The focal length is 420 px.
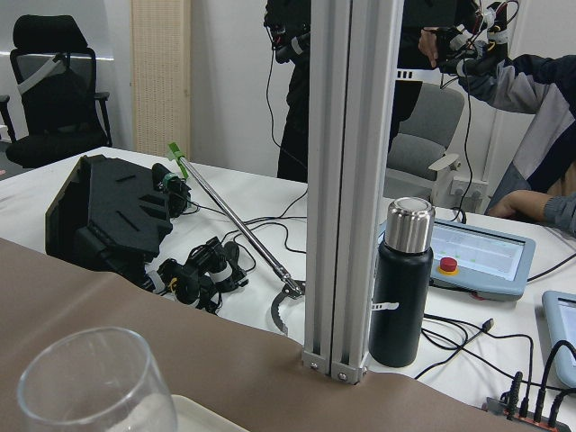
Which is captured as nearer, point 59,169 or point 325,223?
point 325,223

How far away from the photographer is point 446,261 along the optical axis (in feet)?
2.46

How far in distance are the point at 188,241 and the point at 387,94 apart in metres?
0.69

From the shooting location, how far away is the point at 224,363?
46.8 centimetres

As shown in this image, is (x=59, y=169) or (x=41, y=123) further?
(x=41, y=123)

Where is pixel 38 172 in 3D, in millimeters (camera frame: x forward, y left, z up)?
(1296, 783, 132)

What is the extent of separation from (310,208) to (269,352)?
0.655ft

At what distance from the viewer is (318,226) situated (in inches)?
14.89

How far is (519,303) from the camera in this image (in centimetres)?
72.1

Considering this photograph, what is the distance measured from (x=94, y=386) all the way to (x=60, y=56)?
9.984ft

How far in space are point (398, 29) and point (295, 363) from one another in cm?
34.9

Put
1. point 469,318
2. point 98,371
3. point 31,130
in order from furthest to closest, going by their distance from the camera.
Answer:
point 31,130 > point 469,318 > point 98,371

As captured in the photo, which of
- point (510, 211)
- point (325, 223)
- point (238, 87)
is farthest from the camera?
point (238, 87)

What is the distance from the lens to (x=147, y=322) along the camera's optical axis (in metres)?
0.53

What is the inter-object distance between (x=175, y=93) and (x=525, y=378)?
235.0 cm

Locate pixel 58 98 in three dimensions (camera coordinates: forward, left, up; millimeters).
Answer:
(2724, 1510, 762)

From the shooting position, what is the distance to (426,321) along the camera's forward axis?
0.68 meters

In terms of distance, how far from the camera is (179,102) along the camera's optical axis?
2486mm

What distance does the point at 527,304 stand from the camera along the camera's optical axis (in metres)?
0.72

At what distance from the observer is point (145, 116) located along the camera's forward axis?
257.2cm

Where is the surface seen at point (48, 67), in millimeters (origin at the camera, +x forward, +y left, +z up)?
(2661, 1545, 942)

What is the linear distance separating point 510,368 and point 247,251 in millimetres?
513
